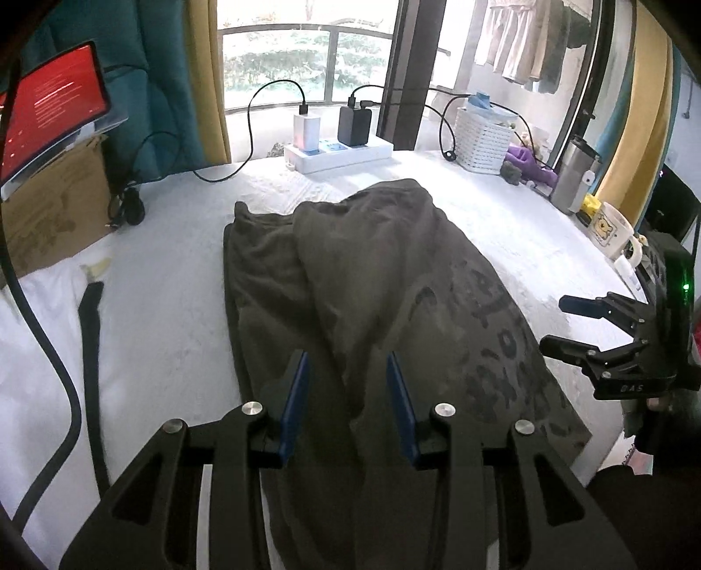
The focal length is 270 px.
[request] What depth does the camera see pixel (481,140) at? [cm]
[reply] 40.6 centimetres, roughly.
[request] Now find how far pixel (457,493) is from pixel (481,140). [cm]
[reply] They're about 53.6 centimetres apart.
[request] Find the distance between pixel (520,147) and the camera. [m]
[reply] 0.459 metres or so.
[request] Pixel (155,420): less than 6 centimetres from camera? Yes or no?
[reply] No.
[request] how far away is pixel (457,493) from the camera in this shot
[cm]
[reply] About 4.6 centimetres from the camera.
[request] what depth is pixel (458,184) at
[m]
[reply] Somewhere near 0.413 metres.
